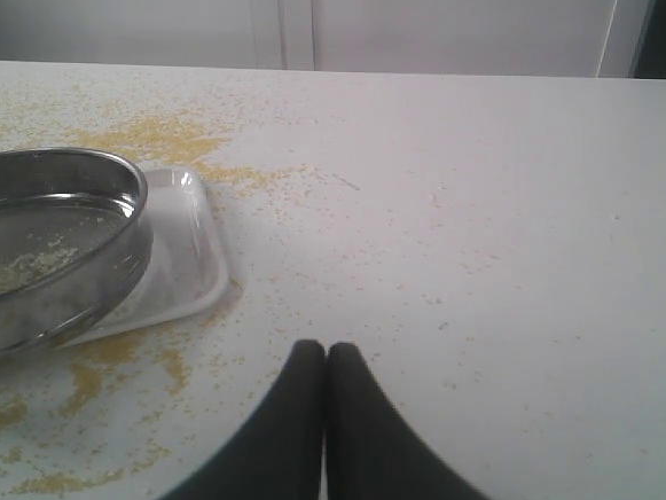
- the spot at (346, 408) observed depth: 3.5 inches
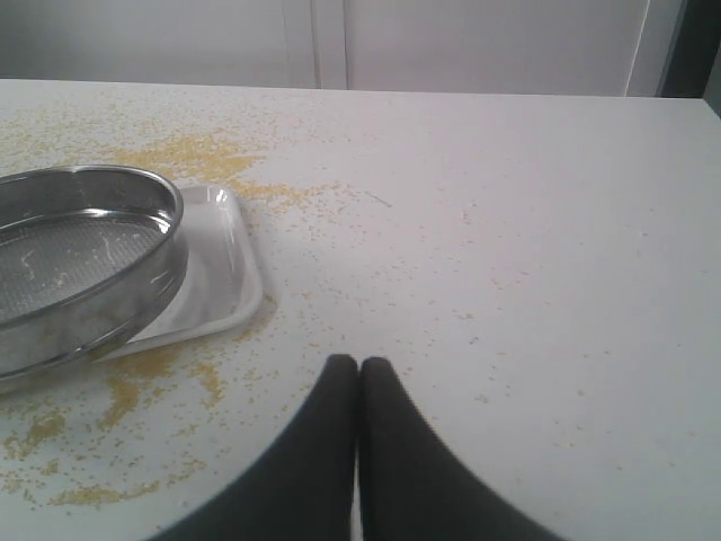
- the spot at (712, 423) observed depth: 11.7 inches
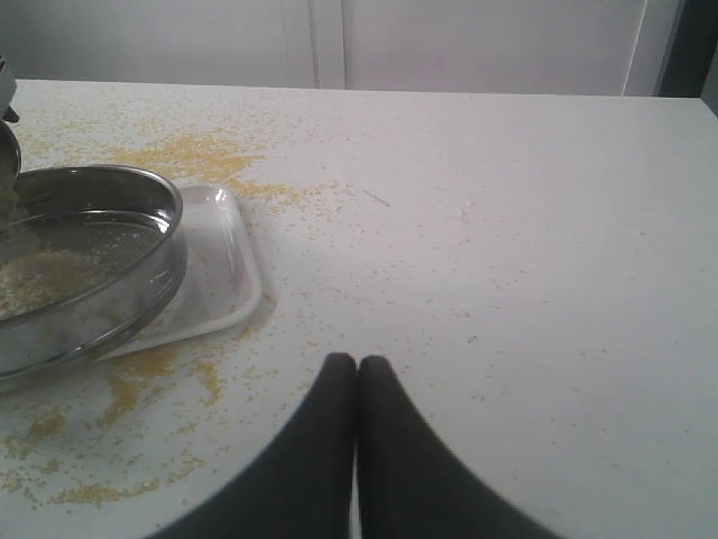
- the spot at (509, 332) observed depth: 14.0 inches
